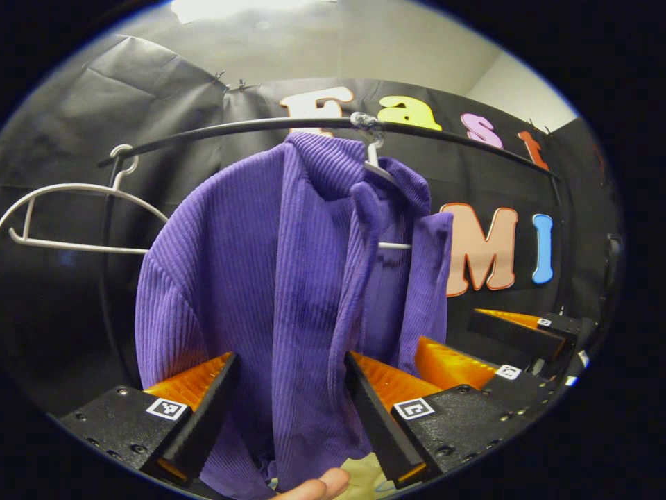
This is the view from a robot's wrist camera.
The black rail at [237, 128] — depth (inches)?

Approximately 8.4 in

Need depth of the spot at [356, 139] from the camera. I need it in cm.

Approximately 60.9 cm

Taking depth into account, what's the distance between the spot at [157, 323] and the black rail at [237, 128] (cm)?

Approximately 25.1 cm

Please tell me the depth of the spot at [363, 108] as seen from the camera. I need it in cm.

Approximately 62.8 cm

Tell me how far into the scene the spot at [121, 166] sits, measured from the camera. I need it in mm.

Approximately 193 mm

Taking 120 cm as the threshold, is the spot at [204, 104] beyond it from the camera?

No

